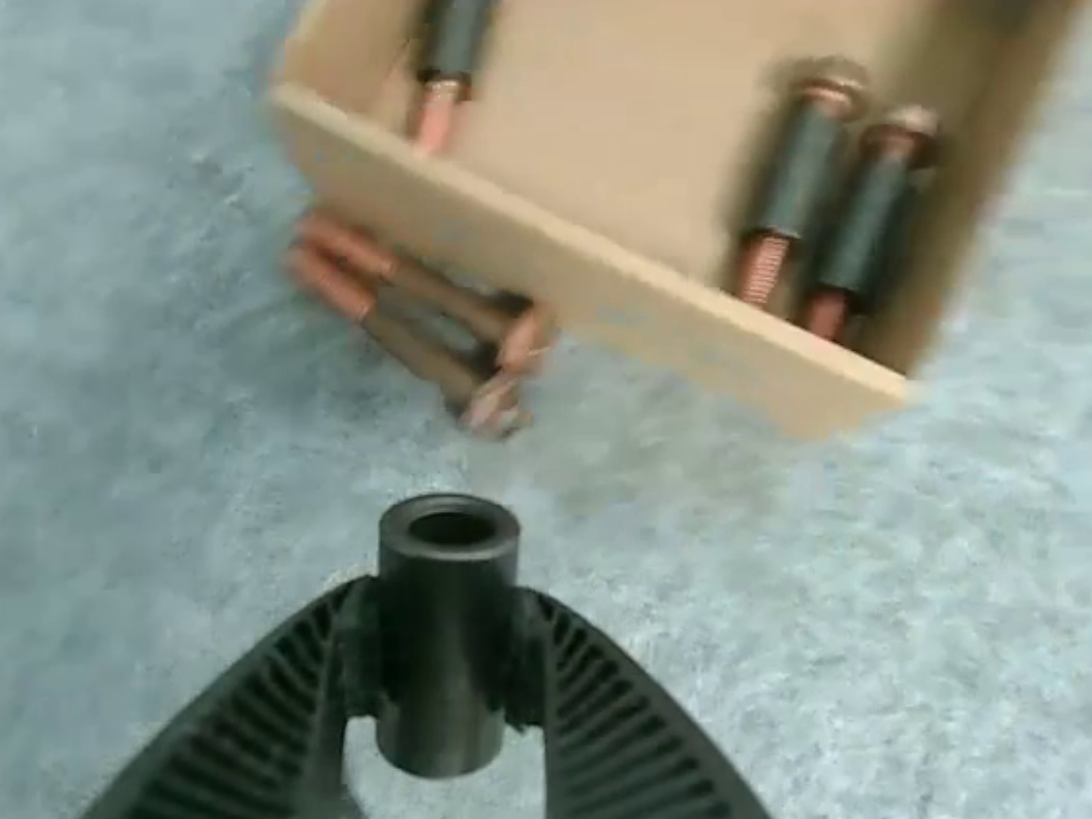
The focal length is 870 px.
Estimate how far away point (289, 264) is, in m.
0.23
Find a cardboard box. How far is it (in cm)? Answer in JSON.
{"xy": [584, 191], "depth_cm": 23.7}
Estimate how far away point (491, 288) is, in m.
0.23
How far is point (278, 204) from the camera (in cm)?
23.9
